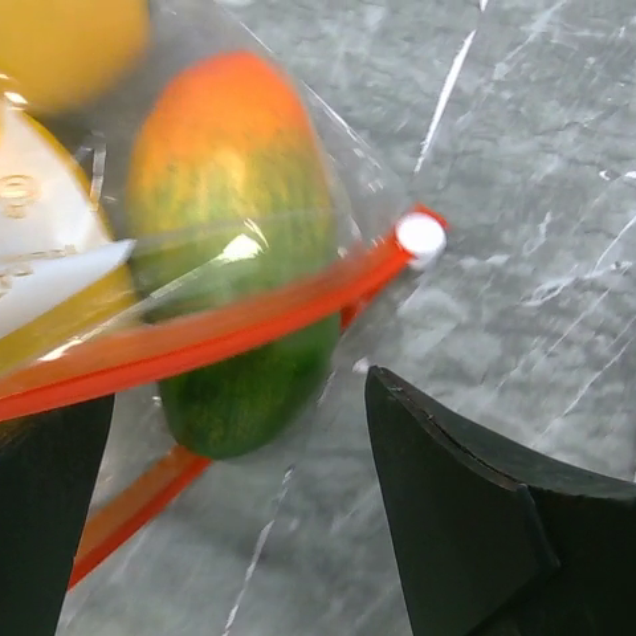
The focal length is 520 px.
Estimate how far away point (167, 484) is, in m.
0.18
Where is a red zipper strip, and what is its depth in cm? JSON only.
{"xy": [194, 331], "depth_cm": 11.7}
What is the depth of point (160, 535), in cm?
18.2
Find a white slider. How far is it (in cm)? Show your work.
Position in the image: (422, 236)
Edges: (408, 214), (434, 260)
Apparent size = sqrt((434 - 408)^2 + (260 - 214)^2) = 53 px
Physical size: about 2.0 cm
Distance = focal length * physical size / apparent size = 520 * 2.0 / 53 = 19.6 cm
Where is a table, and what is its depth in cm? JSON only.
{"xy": [537, 159], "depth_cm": 19.9}
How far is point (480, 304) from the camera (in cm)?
19.3
